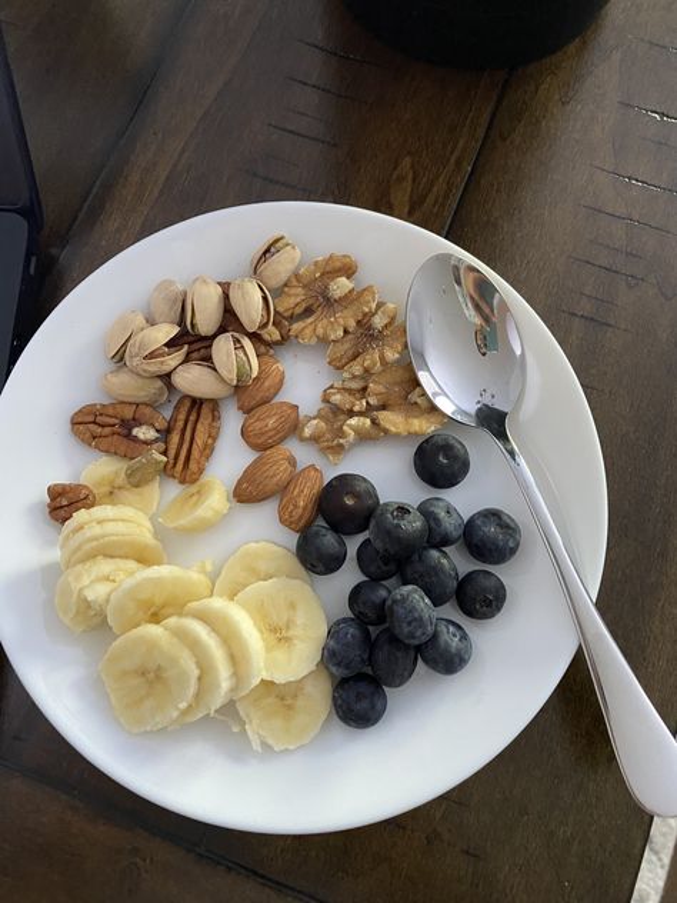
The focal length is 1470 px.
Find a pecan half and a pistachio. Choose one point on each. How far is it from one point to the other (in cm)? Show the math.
Pecan half: at (120, 427), depth: about 47.7 cm
Pistachio: at (134, 387), depth: about 48.0 cm
Gap in the image plane: about 1.4 cm
Depth gap = 48.0 - 47.7 = 0.3 cm
Distance = sqrt(gap in the image plane^2 + depth gap^2) = sqrt(1.4^2 + 0.3^2) = 1.4 cm
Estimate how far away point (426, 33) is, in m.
0.518
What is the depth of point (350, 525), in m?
0.461
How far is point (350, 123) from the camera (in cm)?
53.3
